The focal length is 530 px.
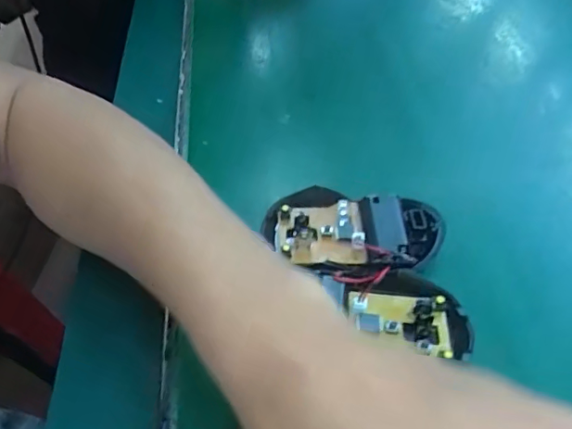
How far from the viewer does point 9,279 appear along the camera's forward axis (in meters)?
0.677

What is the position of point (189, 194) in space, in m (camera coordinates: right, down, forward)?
(-0.040, -0.008, 0.215)

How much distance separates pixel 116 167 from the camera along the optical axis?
0.232 metres

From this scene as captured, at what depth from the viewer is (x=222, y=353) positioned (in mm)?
166

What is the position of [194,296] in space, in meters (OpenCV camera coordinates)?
(-0.031, 0.028, 0.177)

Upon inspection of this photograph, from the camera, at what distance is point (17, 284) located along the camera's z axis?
68.4 centimetres

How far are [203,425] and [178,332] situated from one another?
4.5 centimetres

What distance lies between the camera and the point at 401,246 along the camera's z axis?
11.03 inches

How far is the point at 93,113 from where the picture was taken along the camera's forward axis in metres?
0.266

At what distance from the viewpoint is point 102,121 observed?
259 mm

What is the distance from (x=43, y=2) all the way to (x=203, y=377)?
661mm

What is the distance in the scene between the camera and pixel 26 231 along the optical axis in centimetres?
94.5

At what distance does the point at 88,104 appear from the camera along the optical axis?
0.905 feet

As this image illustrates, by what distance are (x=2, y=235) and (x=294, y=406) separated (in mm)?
961

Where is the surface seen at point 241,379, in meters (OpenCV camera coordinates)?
(-0.014, 0.051, 0.160)
